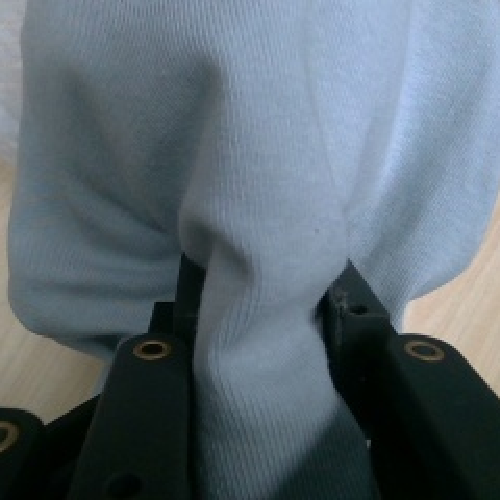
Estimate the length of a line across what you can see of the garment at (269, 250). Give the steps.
True size ≈ 12.1 cm
Edges: (9, 250), (476, 250)
Apparent size = 476 − 9 = 467 px
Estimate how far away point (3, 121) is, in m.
0.209
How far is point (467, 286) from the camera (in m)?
0.235
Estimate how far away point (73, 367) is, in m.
0.197
